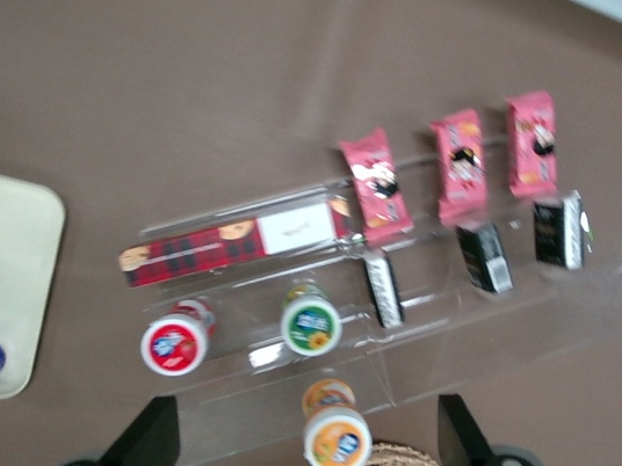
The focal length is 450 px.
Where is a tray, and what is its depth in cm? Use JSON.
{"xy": [9, 281], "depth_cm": 54.3}
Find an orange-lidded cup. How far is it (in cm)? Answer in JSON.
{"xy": [337, 441], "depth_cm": 37.1}
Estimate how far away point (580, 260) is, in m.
0.483
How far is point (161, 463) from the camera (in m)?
0.126
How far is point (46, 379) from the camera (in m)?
0.561
